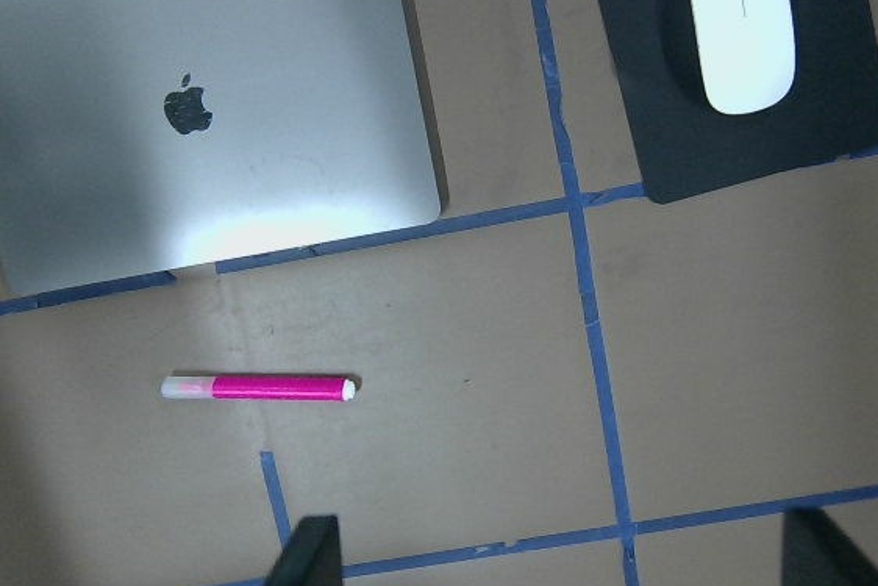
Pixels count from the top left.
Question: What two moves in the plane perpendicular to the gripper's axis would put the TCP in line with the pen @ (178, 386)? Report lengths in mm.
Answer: 242 millimetres to the left and 67 millimetres down.

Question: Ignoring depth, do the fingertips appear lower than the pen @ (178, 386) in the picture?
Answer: Yes.

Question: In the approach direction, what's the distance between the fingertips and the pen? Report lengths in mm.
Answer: 348 millimetres.

